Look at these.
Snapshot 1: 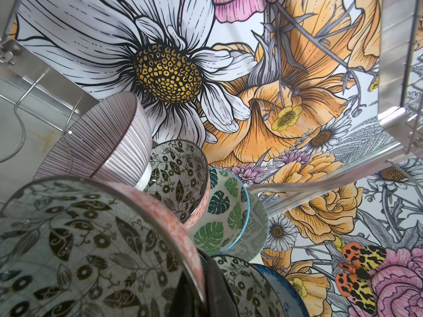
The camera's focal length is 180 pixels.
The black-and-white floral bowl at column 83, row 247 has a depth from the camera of 11 centimeters.
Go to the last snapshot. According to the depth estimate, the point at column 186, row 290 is 7 centimeters from the camera.
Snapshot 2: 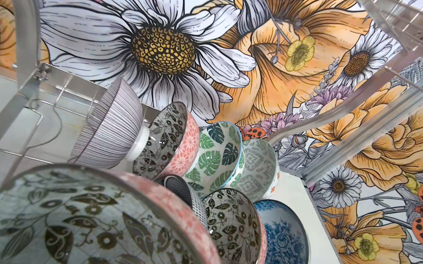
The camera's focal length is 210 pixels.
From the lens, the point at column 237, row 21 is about 36 centimeters away.
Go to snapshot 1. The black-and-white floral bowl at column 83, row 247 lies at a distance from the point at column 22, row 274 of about 3 centimeters.
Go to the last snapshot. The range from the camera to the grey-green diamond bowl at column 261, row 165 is 34 centimeters.
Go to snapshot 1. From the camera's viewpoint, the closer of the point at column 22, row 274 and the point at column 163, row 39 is the point at column 22, row 274.
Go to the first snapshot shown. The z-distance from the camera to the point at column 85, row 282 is 11 centimeters.
